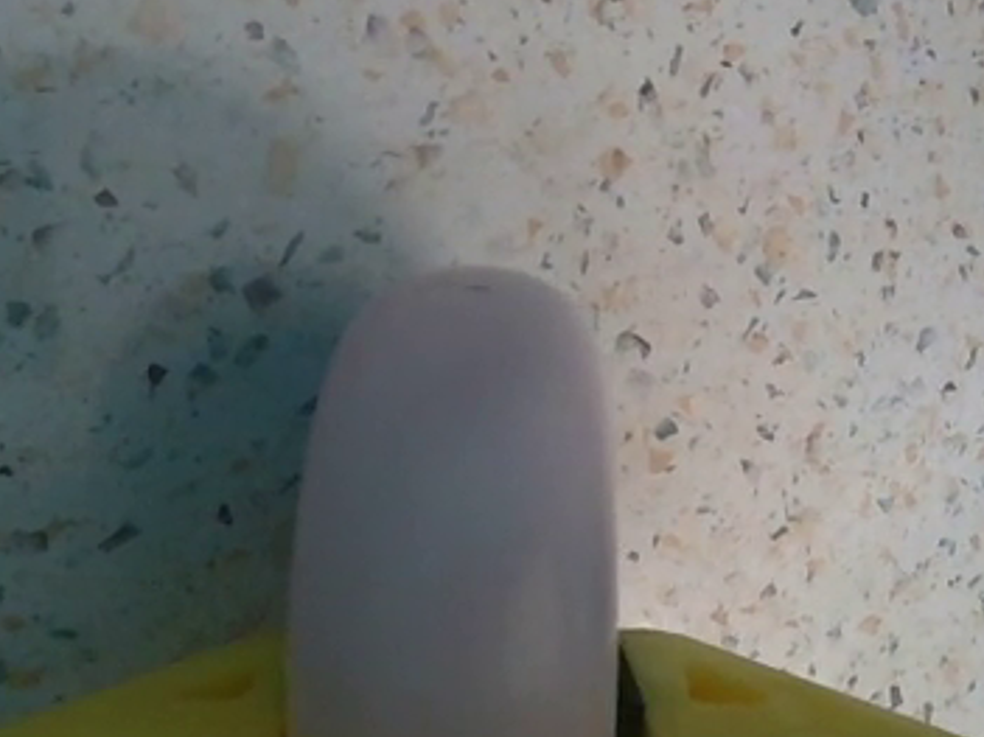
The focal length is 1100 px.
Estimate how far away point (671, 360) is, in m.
0.121
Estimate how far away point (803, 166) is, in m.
0.129
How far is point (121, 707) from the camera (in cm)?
7.1
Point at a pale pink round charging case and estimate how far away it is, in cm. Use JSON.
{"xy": [452, 595], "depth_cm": 6.0}
